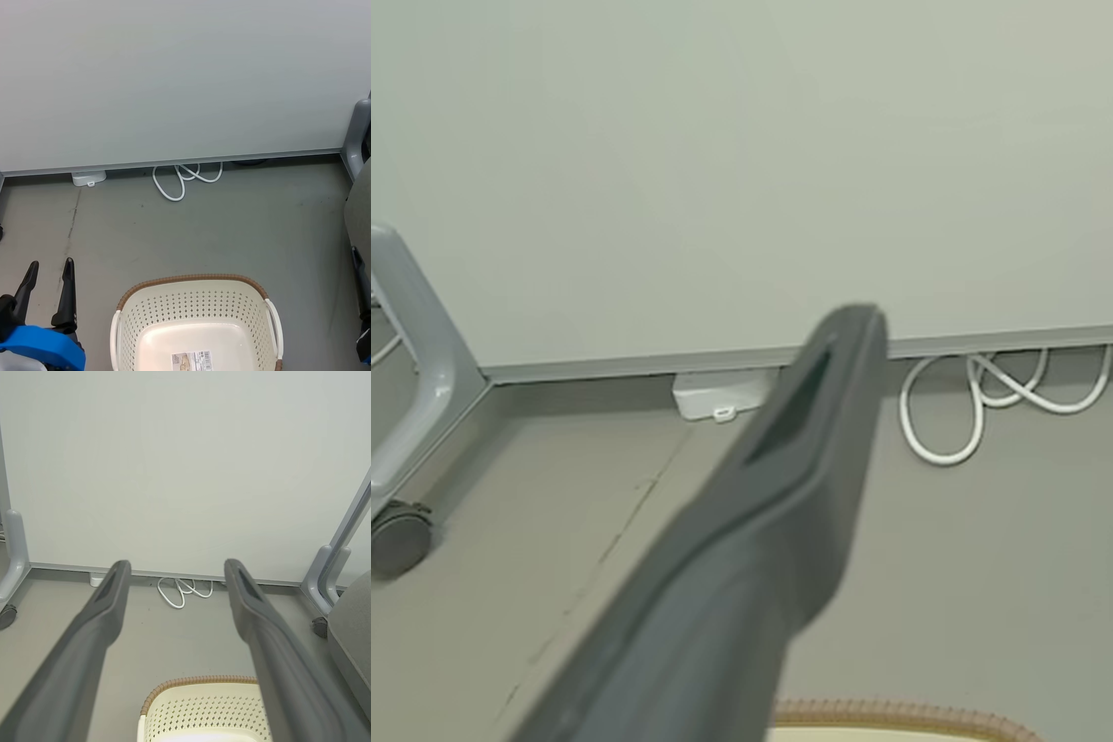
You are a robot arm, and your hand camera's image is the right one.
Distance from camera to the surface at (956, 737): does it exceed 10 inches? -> Yes.
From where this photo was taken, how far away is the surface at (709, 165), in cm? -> 80.9 centimetres.
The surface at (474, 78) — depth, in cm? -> 83.2 centimetres.
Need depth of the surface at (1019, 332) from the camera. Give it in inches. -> 31.8 inches.
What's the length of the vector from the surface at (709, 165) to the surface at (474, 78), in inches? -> 7.3 inches.
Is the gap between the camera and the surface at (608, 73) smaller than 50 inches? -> Yes.
